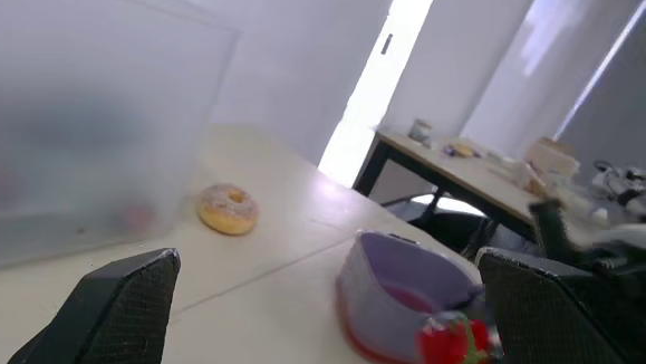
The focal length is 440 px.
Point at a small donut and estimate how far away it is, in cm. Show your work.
Position in the image: (228, 208)
Edge pixels: (200, 195), (256, 223)
Size in the image = sqrt((256 - 200)^2 + (223 - 195)^2) = 63 px
Actual size: about 7.6 cm
Depth = focal length * actual size / size in the image = 440 * 7.6 / 63 = 53.1 cm
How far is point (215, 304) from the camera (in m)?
0.411
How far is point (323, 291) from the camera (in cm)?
49.4
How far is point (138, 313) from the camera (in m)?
0.077
